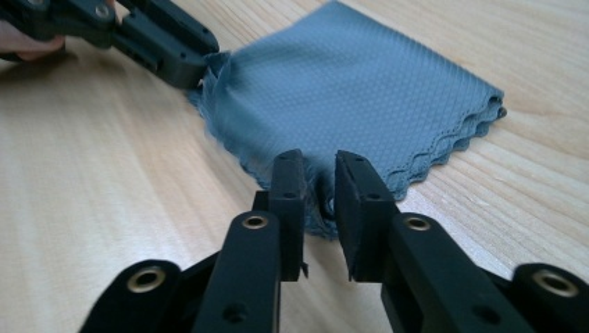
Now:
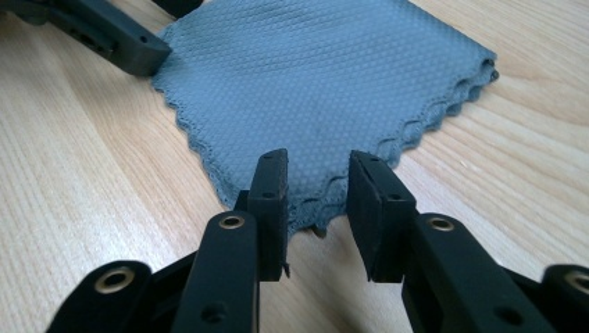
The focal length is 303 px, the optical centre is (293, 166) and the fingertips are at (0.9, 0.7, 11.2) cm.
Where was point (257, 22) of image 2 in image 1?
[282, 63]
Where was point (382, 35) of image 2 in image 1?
[395, 73]
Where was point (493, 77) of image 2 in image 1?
[501, 113]
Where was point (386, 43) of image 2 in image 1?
[398, 80]
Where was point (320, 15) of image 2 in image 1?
[338, 56]
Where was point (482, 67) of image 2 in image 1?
[489, 103]
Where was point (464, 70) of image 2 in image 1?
[473, 106]
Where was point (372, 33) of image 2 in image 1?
[386, 72]
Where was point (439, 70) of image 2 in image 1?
[448, 105]
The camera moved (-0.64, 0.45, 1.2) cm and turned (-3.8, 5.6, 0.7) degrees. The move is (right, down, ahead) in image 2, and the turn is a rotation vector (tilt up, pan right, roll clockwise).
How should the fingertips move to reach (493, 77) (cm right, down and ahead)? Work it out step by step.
Match in image 1: (501, 113)
Lens distortion: small
With the camera's turn undone = (501, 113) rotated by (3.8, -5.6, -0.7) degrees = (462, 94)
Disparity in x = 462 - 493 = -31 px
Pixels from centre = 462 - 293 = 169 px
Depth = (focal length · move right - pixels from centre · move ahead) / disparity = (303 · (-0.64) - 169 · 1.2) / (-31) = (-193.92 - 202.8) / (-31) = -396.72 / (-31) = 12.8 cm
Right of the camera = (x - centre x) · depth / focal length = (493 - 293) · 12.8 / 303 = 8.4 cm
Down from the camera = (y - centre y) · depth / focal length = (77 - 166) · 12.8 / 303 = -3.8 cm
From the fingertips = (right, down, depth) - fingertips = (8.4, -3.8, 12.8) - (0.9, 0.7, 11.2) = (7.5, -4.5, 1.6) cm
Between the fingers? no
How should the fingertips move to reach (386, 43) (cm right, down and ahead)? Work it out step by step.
Match in image 1: (398, 80)
Lens distortion: small
With the camera's turn undone = (398, 80) rotated by (3.8, -5.6, -0.7) degrees = (366, 60)
Disparity in x = 366 - 386 = -20 px
Pixels from centre = 366 - 293 = 73 px
Depth = (focal length · move right - pixels from centre · move ahead) / disparity = (303 · (-0.64) - 73 · 1.2) / (-20) = (-193.92 - 87.6) / (-20) = -281.52 / (-20) = 14.1 cm
Right of the camera = (x - centre x) · depth / focal length = (386 - 293) · 14.1 / 303 = 4.3 cm
Down from the camera = (y - centre y) · depth / focal length = (43 - 166) · 14.1 / 303 = -5.7 cm
From the fingertips = (right, down, depth) - fingertips = (4.3, -5.7, 14.1) - (0.9, 0.7, 11.2) = (3.4, -6.4, 2.9) cm
Between the fingers? no
